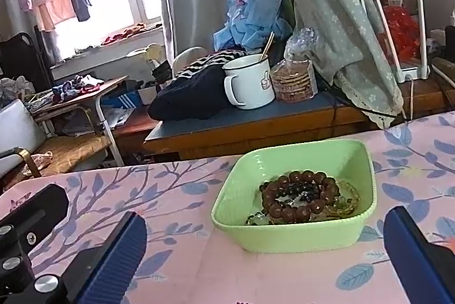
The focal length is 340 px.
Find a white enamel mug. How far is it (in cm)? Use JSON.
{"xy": [246, 75], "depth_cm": 60.6}
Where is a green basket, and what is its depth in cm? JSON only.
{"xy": [343, 159], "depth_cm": 44.1}
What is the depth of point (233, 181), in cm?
41.9
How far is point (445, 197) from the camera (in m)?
0.350
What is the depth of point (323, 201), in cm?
37.2
